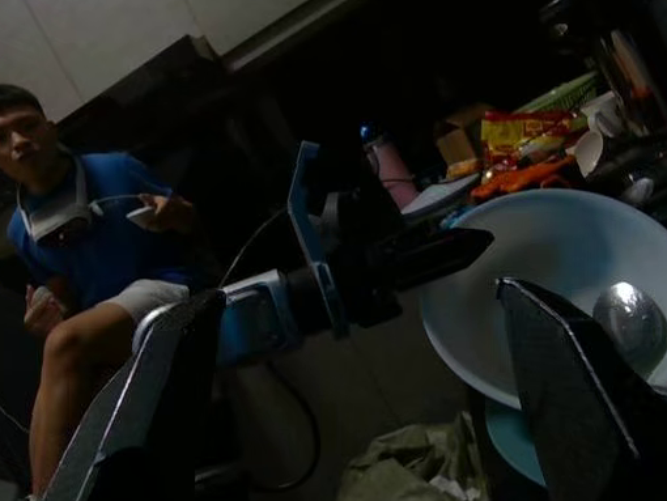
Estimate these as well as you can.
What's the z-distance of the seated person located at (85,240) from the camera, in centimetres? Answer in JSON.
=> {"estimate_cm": 118.5}
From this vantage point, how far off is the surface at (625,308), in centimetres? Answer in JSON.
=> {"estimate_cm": 32.3}
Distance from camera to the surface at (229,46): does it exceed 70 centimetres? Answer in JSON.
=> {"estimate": true}
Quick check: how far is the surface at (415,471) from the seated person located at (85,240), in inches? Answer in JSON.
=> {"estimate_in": 39.2}
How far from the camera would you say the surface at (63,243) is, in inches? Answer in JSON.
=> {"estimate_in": 46.5}
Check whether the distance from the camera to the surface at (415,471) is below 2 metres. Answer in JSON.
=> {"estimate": true}
